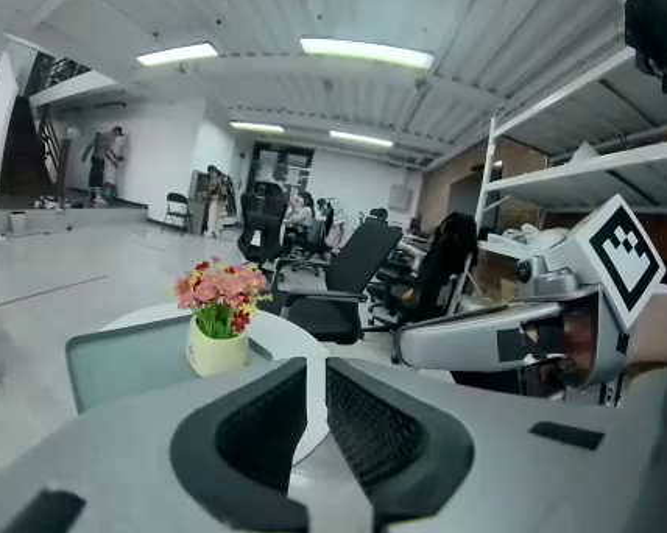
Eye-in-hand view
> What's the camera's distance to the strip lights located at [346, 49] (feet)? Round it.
I'd estimate 5 ft.
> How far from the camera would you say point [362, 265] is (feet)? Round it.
I'd say 4 ft.
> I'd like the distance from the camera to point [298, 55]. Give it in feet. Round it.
I'd say 7 ft.
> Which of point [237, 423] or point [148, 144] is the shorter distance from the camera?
Point [237, 423].
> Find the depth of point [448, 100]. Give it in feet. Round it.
Maybe 9 ft.
